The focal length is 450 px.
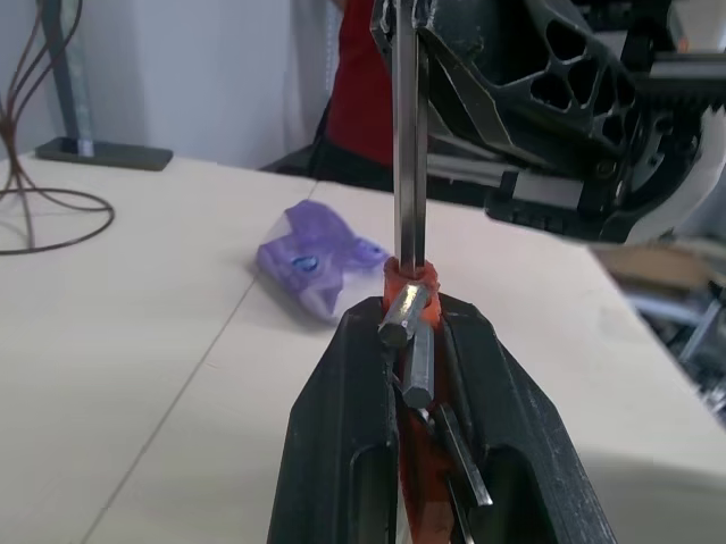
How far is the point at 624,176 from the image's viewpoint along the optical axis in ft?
0.34

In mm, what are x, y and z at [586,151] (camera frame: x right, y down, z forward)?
(50, -27, 99)

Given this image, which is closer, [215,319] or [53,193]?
[215,319]

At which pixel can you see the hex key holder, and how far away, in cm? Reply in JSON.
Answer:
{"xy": [409, 298], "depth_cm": 7.6}

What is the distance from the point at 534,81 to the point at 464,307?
0.137ft

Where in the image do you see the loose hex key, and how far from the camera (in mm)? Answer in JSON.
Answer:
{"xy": [409, 135], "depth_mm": 70}

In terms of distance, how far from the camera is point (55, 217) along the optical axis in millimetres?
453

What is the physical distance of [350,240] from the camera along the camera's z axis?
38.7cm

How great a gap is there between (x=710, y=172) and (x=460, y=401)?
0.10 metres

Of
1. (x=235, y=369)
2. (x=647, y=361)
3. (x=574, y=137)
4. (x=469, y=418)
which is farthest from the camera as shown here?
(x=647, y=361)

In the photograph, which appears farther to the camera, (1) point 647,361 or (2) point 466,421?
(1) point 647,361

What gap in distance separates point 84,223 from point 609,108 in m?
0.49

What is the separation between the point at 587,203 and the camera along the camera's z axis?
0.352 ft

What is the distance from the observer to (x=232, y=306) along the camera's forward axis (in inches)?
14.36

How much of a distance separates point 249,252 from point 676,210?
0.38m

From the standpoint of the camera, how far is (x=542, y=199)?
0.363 ft

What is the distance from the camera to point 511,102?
75 mm

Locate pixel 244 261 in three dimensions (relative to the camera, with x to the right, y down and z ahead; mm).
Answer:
(-112, -10, 427)

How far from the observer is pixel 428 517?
0.07m
